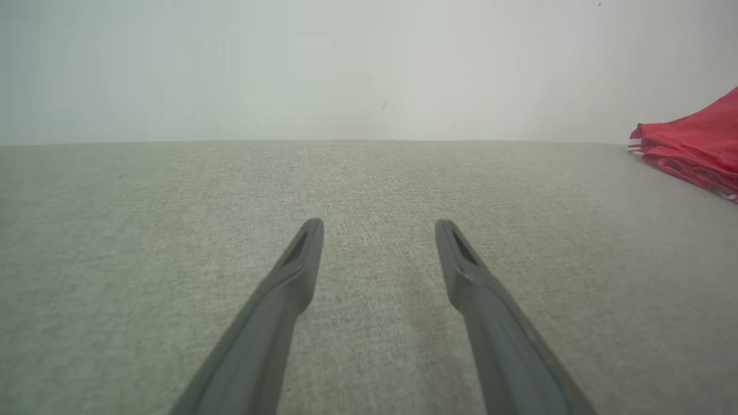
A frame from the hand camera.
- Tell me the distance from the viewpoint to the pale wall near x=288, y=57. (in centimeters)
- 39.6 cm
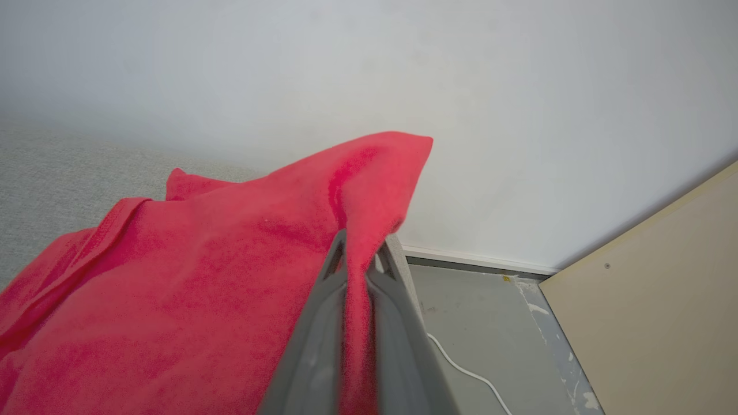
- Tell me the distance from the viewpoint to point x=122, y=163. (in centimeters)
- 24.2 cm
